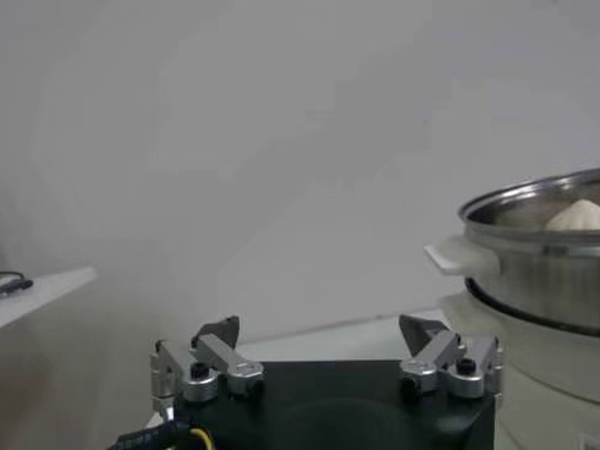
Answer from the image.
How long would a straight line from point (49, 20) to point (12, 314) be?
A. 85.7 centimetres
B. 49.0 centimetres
B. 49.0 centimetres

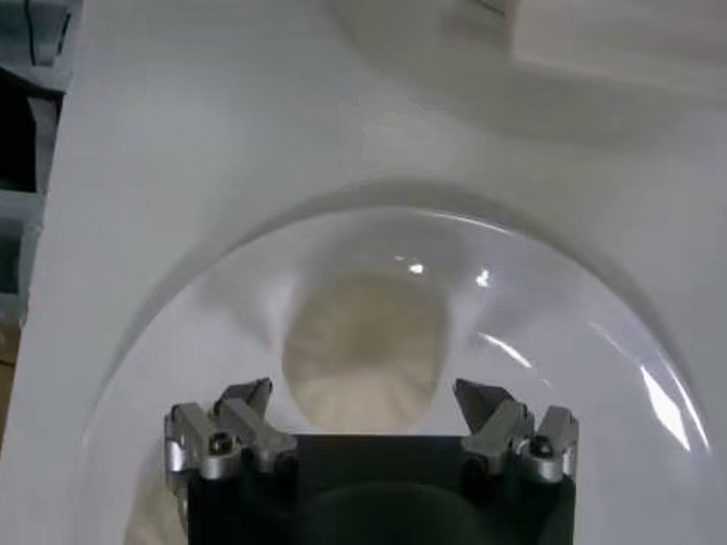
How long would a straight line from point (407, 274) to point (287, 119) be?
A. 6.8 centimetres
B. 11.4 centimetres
B. 11.4 centimetres

